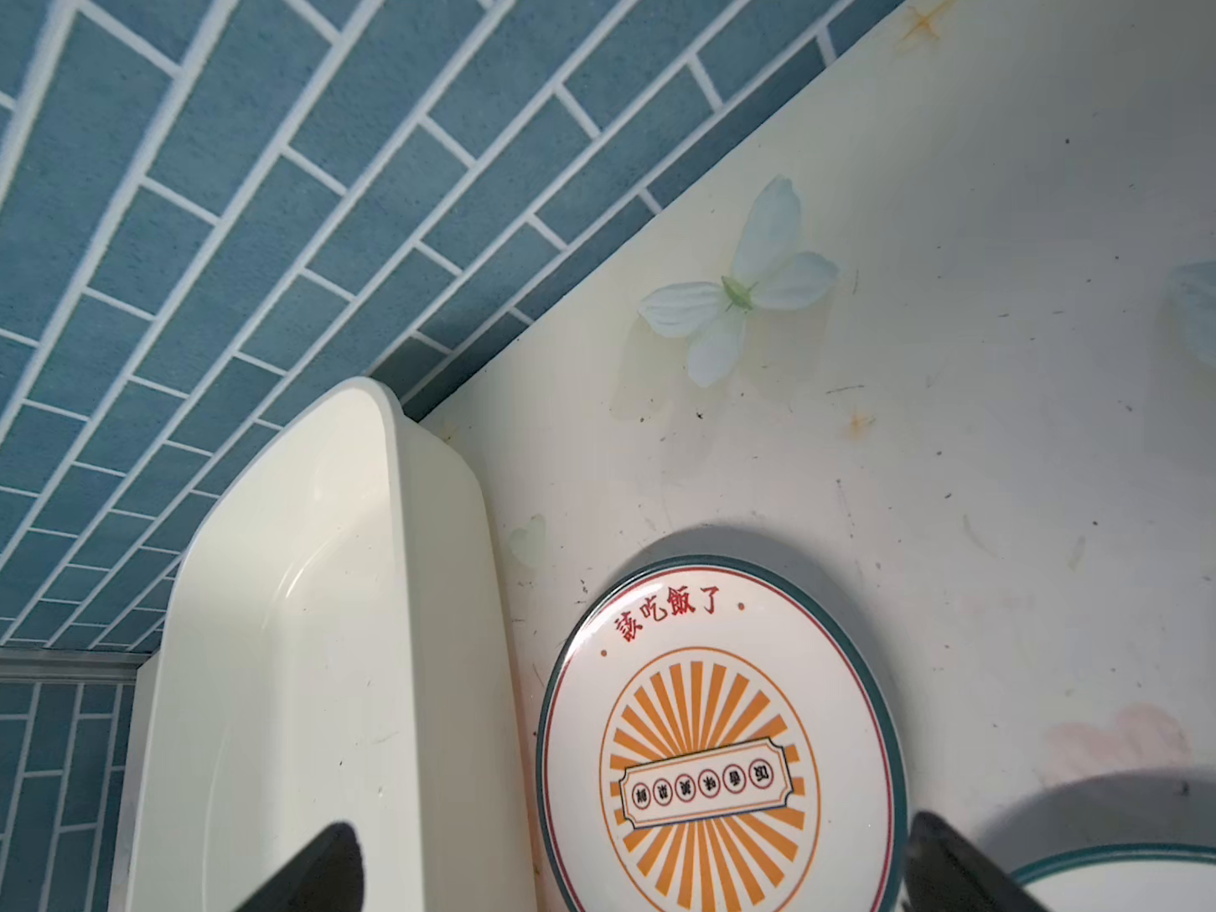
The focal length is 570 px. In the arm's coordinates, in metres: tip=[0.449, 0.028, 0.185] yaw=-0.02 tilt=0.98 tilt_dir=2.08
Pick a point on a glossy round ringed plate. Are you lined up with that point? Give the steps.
Glossy round ringed plate: pixel (718, 749)
Spot straight below the gripper: (868, 783)
Gap right in the image ≈ -0.066 m
Gap up in the image ≈ 0.011 m
Image right, in the arm's axes = (cos(yaw), sin(yaw)) = (cos(-0.02), sin(-0.02)) = (1.000, -0.020)
Image up, in the arm's axes = (-sin(yaw), cos(yaw)) = (0.020, 1.000)
Move = gap right × image right + gap up × image up = -0.066 × (1.000, -0.020) + 0.011 × (0.020, 1.000) = (-0.066, 0.012) m
Goal = tip + move = (0.449, 0.028) + (-0.066, 0.012) = (0.383, 0.040) m
Length of the move = √((-0.066)² + 0.012²) = 0.067 m
Lined up (within 0.02 m)? 0.067 ≥ 0.02, so no
